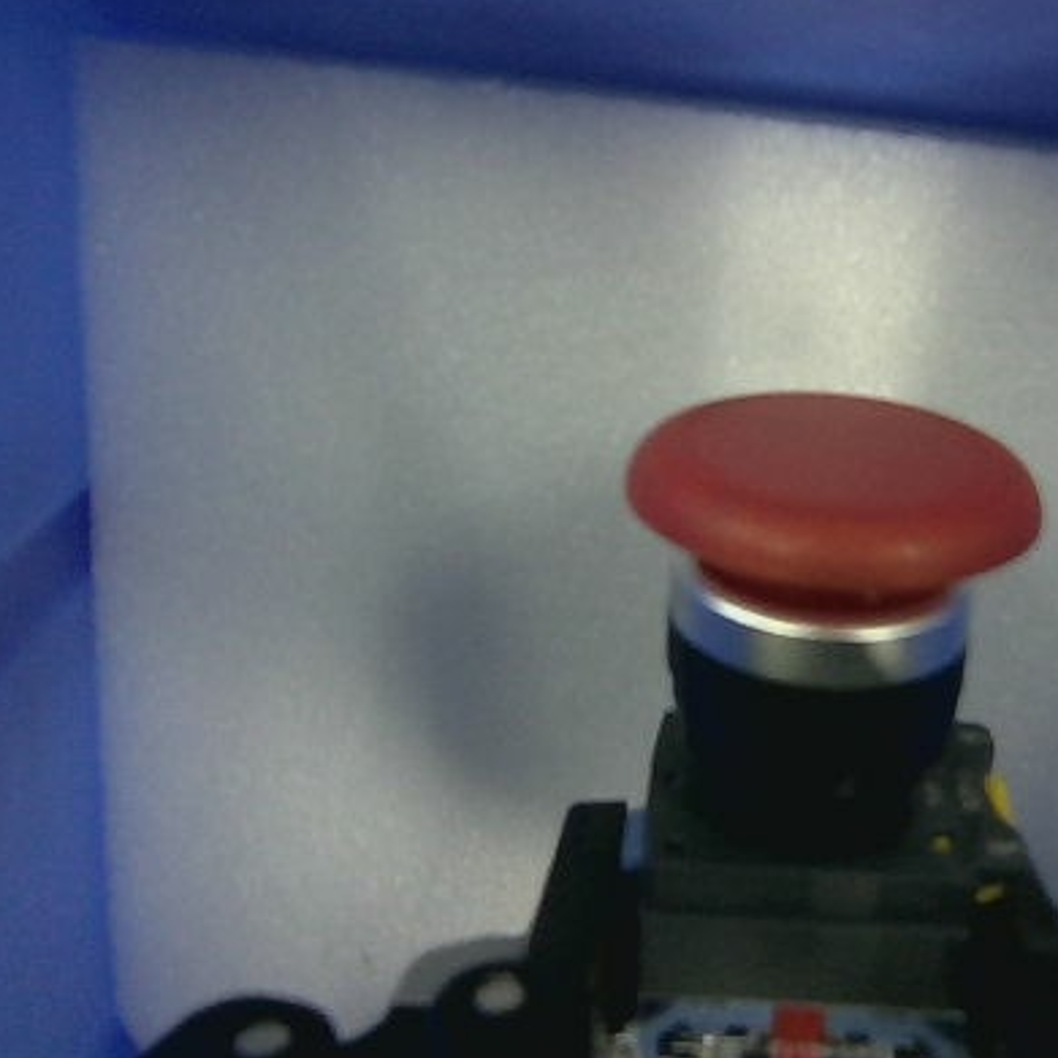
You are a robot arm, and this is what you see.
Question: 8.1 centimetres wide hole, the red button at pixel (x=809, y=500) pass or not
Answer: Yes.

